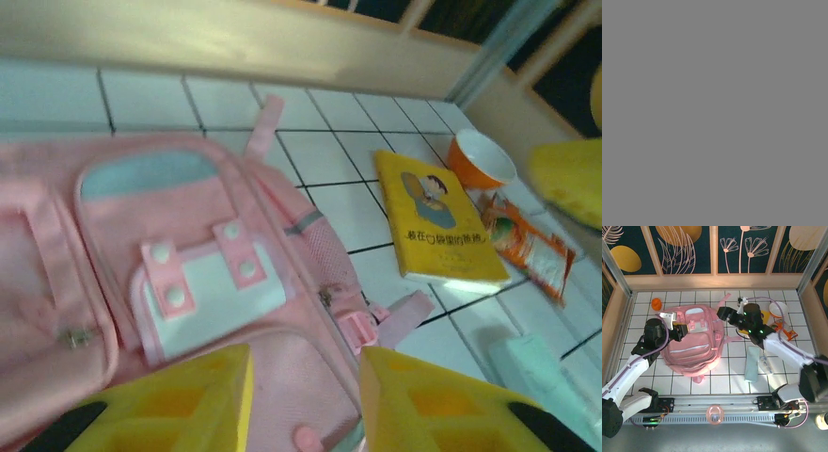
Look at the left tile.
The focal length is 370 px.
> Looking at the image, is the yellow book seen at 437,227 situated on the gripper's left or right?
right
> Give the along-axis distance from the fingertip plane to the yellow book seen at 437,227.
0.371 meters
